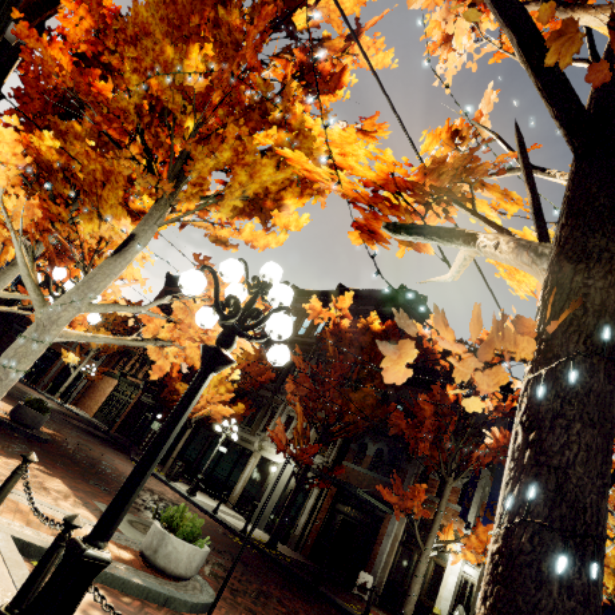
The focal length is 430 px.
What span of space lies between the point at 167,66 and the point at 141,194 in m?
5.76

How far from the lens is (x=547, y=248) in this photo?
1288mm

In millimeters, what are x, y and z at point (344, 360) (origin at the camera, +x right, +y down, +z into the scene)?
(1623, 2185, 18024)

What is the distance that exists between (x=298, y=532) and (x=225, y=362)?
1857cm

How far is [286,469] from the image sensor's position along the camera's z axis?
352 centimetres

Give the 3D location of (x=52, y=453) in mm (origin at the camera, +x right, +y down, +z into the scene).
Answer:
(-7390, 4260, 13596)

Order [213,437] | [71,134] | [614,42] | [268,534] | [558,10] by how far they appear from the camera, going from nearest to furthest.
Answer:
1. [614,42]
2. [558,10]
3. [71,134]
4. [268,534]
5. [213,437]

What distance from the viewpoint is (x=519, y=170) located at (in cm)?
339

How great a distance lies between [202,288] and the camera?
13.0 feet

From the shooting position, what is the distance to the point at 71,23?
11290mm

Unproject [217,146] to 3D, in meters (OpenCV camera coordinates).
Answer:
(-1.17, -2.14, 5.70)

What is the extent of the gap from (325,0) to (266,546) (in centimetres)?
1679

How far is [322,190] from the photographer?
7.35m

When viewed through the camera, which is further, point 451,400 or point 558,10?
point 451,400

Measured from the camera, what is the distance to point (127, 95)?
686 cm

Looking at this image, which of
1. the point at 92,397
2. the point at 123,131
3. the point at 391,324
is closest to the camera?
the point at 123,131

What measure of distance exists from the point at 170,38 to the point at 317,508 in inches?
775

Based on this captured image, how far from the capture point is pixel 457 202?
8.81 ft

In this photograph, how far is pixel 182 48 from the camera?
5694mm

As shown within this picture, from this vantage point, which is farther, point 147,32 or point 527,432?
point 147,32

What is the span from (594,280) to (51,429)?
70.6 ft

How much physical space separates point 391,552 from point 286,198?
1599 centimetres

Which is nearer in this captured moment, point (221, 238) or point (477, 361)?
point (477, 361)
